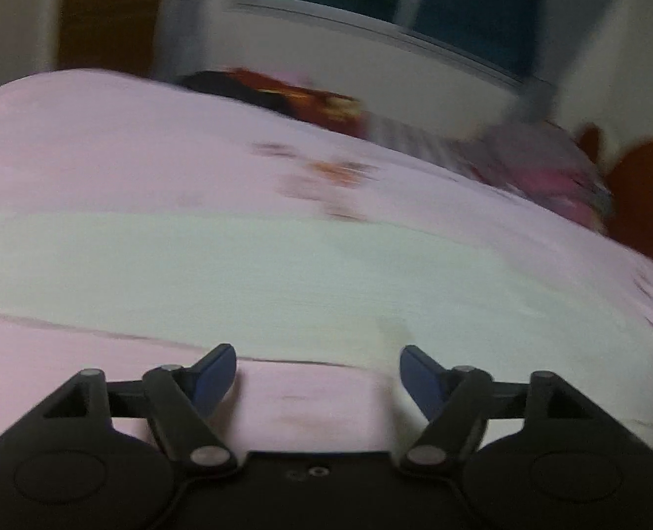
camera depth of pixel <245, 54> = 5.5 ft.
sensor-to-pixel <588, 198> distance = 4.1 ft.
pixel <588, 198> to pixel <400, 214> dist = 4.5 ft.
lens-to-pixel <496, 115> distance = 5.8 ft.
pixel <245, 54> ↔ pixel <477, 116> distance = 4.3 ft.
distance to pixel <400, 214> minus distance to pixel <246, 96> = -2.2 ft.
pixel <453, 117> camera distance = 5.9 ft.
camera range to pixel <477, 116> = 5.9 ft.
